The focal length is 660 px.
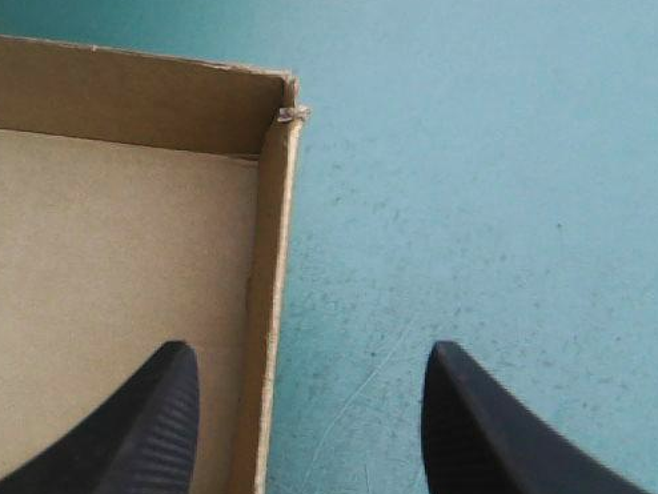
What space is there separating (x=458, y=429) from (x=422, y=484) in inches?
9.22

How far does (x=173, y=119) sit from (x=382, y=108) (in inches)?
4.62

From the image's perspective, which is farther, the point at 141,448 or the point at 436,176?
the point at 436,176

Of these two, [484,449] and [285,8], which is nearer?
[484,449]

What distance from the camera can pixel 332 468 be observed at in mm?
314

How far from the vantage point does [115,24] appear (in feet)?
1.097

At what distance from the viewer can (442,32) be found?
355mm

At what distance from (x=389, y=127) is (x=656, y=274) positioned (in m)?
0.155

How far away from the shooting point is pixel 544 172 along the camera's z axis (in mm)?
349

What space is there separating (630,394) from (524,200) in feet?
0.353

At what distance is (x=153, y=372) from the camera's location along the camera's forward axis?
105mm

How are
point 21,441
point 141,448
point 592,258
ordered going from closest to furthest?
point 141,448, point 21,441, point 592,258

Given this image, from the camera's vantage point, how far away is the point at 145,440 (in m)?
0.088

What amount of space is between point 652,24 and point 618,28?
0.020m

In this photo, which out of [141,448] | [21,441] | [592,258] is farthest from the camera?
[592,258]

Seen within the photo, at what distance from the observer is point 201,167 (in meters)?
0.320

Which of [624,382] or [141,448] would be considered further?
[624,382]

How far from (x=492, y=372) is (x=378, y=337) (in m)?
0.058

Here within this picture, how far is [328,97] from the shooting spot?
13.45 inches

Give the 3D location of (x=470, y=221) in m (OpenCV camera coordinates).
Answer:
(0.072, -0.013, 0.340)

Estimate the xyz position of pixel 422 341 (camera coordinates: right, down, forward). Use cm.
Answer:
(4.6, 4.6, 32.8)

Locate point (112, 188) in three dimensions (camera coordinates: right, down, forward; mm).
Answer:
(-104, -28, 311)

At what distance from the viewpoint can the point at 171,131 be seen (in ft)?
0.962
